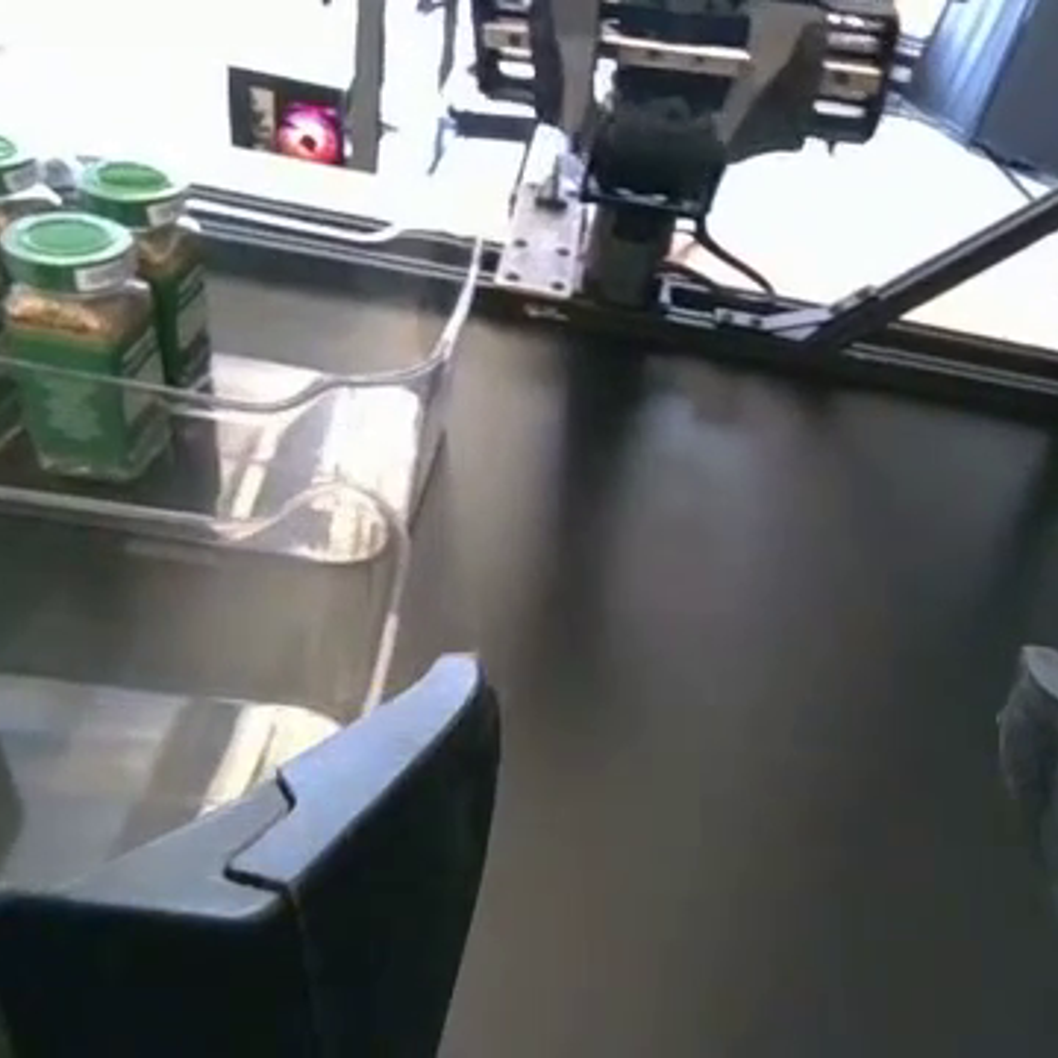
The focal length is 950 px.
From one end to the other, the green-lidded jar at (x=80, y=310) is roughly 11.5 cm.
The photo places the green-lidded jar at (x=80, y=310) at a depth of 37.6 cm.
Taking depth into account, the green-lidded jar at (x=80, y=310) and the green lid at (x=69, y=251) are 2.3 cm apart.
